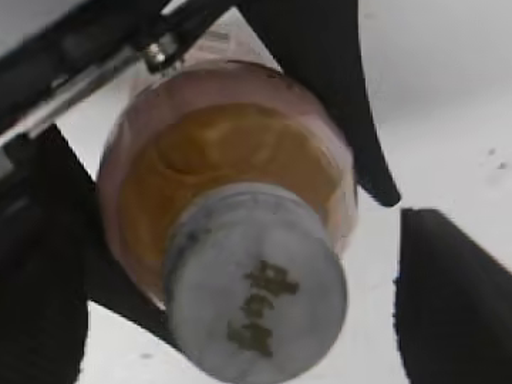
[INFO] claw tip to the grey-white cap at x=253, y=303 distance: 14 millimetres
